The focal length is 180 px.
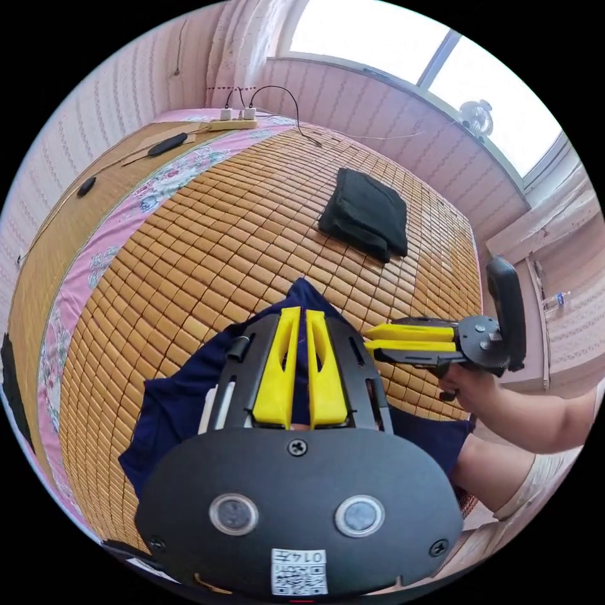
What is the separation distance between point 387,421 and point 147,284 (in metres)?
0.38

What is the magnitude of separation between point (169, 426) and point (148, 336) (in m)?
0.14

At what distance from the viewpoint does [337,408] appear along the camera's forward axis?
6.3 centimetres

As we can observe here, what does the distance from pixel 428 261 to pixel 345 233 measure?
9.43 inches

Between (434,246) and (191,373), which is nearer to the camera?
(191,373)

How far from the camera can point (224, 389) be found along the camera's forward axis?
0.07m

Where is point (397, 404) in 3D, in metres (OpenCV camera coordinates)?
(0.159, 0.161, 0.252)

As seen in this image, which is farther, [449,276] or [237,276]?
[449,276]

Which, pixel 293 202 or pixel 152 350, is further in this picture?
pixel 293 202

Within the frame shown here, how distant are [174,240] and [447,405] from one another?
2.109 feet

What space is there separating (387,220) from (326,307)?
25.3cm

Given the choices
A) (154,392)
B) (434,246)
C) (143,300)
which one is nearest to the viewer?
(154,392)

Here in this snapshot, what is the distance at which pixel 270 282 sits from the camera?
28.6 centimetres

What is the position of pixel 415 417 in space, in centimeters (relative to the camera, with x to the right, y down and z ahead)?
(19.7, 19.0, 24.5)

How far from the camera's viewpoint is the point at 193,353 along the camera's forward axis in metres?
0.23

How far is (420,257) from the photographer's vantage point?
1.210 ft

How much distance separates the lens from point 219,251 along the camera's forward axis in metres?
0.29

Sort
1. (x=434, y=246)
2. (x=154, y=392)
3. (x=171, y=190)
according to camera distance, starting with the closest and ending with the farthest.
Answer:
(x=154, y=392)
(x=171, y=190)
(x=434, y=246)

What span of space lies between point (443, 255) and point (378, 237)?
26.3 centimetres

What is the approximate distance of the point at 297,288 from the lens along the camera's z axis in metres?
0.28

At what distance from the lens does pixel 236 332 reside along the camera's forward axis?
0.790ft

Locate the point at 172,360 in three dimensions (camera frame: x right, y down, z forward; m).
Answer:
(-0.197, 0.077, 0.220)

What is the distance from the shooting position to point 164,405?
7.21 inches
